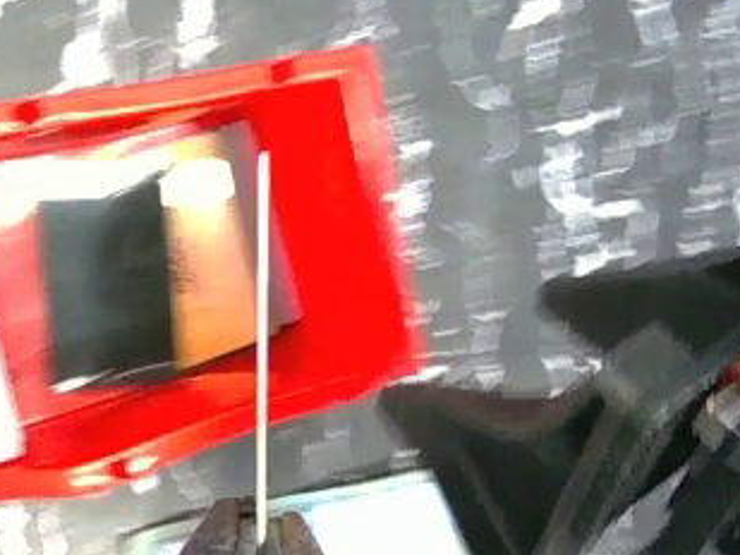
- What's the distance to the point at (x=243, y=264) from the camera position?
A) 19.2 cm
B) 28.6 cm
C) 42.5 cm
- C
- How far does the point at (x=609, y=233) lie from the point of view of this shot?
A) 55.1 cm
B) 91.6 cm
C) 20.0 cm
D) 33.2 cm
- A
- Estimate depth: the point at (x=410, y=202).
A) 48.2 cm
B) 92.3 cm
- A
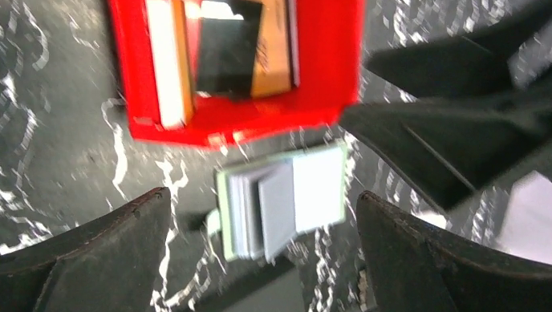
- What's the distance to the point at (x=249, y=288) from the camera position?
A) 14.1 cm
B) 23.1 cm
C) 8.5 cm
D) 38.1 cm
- D
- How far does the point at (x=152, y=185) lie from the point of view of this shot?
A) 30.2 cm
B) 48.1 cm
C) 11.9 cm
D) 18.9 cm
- A
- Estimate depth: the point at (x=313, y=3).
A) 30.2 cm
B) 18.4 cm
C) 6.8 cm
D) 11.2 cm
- A
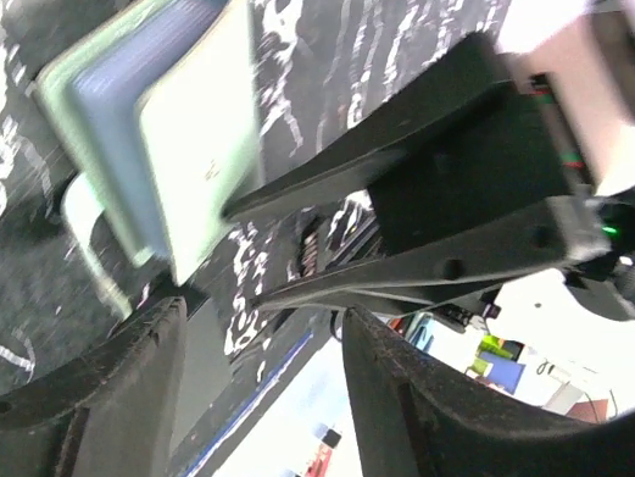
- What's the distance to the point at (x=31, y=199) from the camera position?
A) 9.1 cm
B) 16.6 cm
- B
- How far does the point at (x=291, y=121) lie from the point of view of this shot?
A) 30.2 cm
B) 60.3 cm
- A
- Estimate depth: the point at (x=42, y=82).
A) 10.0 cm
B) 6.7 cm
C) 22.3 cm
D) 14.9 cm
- D
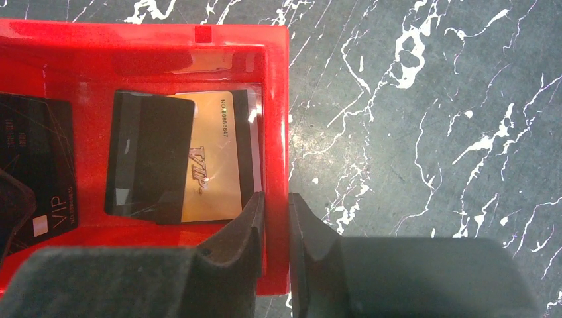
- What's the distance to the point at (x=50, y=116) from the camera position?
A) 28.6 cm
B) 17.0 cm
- B
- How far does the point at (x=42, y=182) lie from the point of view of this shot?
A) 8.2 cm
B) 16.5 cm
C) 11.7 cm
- B
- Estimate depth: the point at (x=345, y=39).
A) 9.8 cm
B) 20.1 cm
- B
